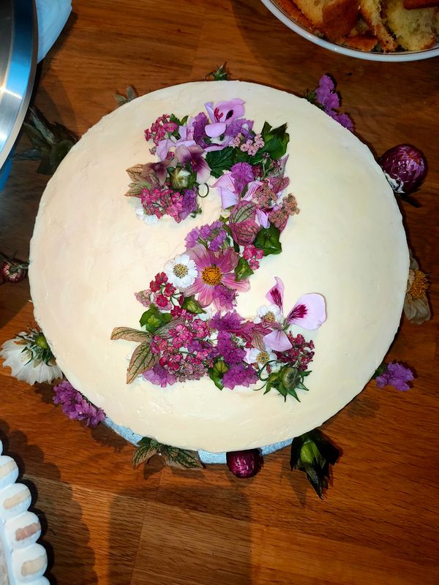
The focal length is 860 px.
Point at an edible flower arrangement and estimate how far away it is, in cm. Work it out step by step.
Pixel: (219, 256)
Edges: (211, 104), (228, 387)
Size in the image = sqrt((228 - 211)^2 + (387 - 104)^2) = 284 px
True size: about 19.0 cm
Distance = focal length * true size / size in the image = 860 * 19.0 / 284 = 57.5 cm
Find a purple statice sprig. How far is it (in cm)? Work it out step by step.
Pixel: (329, 101)
Edges: (318, 82), (350, 131)
Size in the image = sqrt((350 - 318)^2 + (131 - 82)^2) = 59 px
True size: about 4.9 cm
Distance = focal length * true size / size in the image = 860 * 4.9 / 59 = 71.4 cm
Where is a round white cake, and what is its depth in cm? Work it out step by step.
Pixel: (134, 251)
Edges: (29, 277), (407, 262)
Size in the image = sqrt((407 - 29)^2 + (277 - 262)^2) = 378 px
True size: about 26.6 cm
Distance = focal length * true size / size in the image = 860 * 26.6 / 378 = 60.5 cm
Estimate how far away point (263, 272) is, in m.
0.58
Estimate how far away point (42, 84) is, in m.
0.83
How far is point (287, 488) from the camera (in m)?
0.76
